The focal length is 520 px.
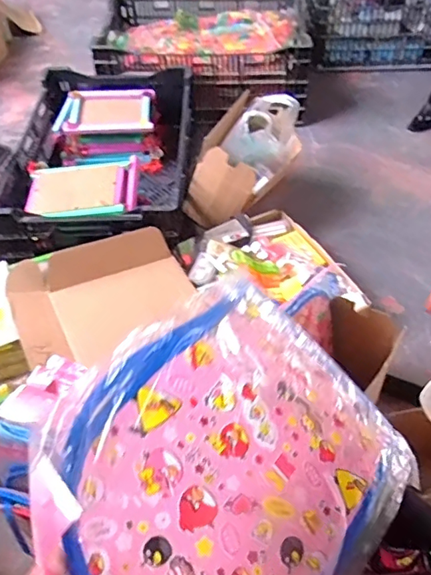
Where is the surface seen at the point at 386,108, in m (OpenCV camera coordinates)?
(0.542, -0.567, 1.647)

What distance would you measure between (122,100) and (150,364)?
1.230 metres

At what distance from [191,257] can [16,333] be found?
1.264 ft

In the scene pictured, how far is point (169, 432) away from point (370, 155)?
1.336 metres

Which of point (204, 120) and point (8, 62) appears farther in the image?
point (8, 62)

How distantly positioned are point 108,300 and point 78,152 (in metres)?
0.585

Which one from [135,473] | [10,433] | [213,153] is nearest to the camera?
[135,473]

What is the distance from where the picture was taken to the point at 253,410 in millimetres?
364

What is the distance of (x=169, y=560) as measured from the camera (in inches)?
12.04

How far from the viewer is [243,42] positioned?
159.2 centimetres

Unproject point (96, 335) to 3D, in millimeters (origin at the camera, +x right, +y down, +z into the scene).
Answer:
(-216, 89, 960)

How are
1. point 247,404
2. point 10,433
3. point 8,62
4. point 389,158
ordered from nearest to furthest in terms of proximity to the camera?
point 247,404
point 10,433
point 389,158
point 8,62

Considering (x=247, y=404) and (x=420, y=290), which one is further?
(x=420, y=290)

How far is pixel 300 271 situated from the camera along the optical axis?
1033mm

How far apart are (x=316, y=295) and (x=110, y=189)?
1.767 ft

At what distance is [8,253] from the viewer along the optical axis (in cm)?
114.7

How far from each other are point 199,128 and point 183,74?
20.6 centimetres

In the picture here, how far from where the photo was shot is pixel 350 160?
4.800 feet

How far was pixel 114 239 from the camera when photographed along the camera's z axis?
1.091 m

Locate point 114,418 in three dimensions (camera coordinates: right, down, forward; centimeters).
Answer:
(-6.1, 7.9, 31.5)

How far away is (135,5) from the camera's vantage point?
5.711ft

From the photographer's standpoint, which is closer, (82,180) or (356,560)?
(356,560)

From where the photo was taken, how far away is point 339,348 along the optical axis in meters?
0.875
